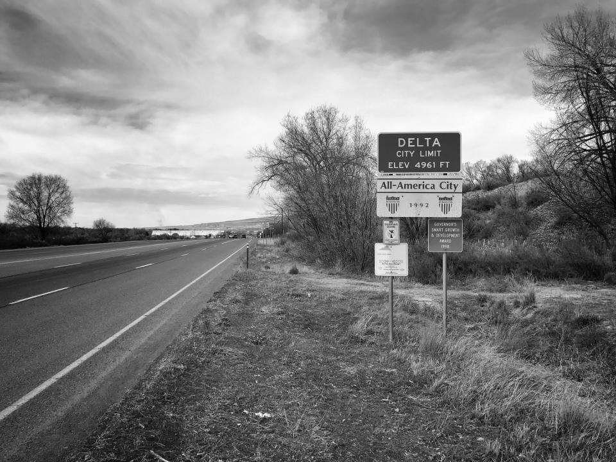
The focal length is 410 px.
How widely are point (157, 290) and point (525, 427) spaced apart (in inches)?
380

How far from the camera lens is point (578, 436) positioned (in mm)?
3309

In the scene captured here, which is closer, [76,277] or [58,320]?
[58,320]

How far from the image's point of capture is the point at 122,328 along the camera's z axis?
268 inches

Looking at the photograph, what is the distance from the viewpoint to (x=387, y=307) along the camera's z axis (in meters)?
8.63

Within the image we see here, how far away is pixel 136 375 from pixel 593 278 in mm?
13246

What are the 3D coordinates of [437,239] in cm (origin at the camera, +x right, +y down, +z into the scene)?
(213, 13, 670)

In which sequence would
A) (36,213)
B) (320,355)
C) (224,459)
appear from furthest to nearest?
(36,213) > (320,355) > (224,459)

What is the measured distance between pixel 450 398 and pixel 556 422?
0.95 m

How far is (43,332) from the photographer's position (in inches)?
253

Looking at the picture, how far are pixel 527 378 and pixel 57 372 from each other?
17.7ft

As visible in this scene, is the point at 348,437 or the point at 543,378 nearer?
the point at 348,437

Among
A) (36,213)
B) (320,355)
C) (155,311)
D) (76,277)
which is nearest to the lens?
(320,355)

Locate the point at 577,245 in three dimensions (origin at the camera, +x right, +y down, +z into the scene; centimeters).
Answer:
(947, 51, 1427)

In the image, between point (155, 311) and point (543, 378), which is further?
point (155, 311)

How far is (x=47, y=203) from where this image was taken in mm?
59156

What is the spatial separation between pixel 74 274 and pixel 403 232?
1486 centimetres

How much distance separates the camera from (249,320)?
24.7ft

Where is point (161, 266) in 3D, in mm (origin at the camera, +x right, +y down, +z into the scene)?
(-6471, 1572, 17938)

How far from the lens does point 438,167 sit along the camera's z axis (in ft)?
20.5

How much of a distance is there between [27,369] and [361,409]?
12.8 feet

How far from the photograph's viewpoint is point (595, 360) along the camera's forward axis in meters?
5.98

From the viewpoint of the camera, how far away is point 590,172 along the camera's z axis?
49.1 ft
